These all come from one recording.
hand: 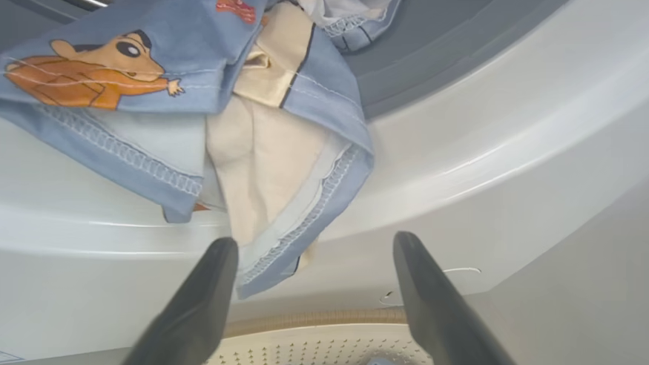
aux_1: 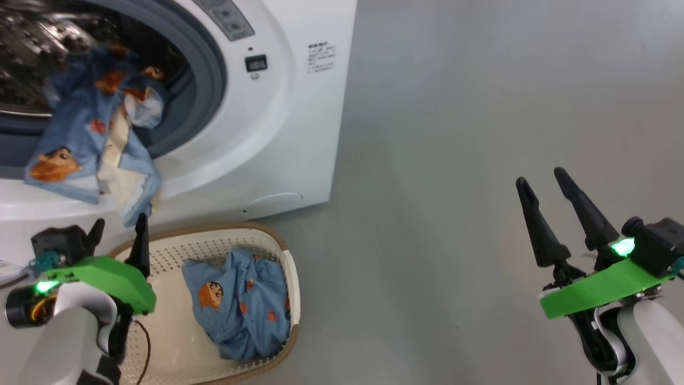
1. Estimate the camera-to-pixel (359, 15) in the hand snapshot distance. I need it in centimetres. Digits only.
18.4
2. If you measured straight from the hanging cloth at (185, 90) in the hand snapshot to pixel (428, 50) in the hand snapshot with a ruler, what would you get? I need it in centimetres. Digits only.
10.6
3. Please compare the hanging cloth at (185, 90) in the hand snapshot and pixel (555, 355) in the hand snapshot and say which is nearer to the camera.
hanging cloth at (185, 90) in the hand snapshot
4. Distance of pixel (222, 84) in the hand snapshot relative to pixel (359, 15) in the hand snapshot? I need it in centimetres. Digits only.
7.9
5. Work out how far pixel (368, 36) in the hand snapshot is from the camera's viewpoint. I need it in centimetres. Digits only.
18.8
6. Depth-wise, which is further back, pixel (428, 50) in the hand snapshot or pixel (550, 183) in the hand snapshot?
pixel (550, 183) in the hand snapshot
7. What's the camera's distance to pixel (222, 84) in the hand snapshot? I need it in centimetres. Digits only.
15.3
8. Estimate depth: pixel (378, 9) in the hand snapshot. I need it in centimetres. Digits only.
18.6
